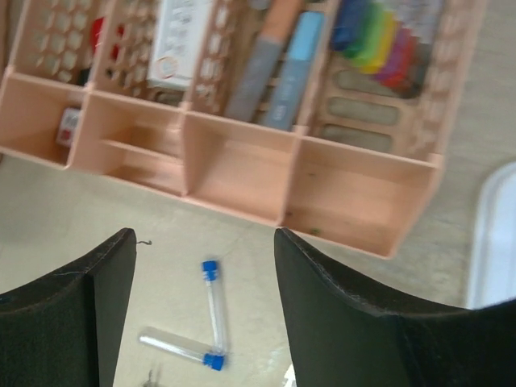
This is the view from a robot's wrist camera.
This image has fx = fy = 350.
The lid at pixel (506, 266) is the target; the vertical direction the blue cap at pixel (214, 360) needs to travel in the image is up.
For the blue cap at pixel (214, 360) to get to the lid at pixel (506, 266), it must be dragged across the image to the right.
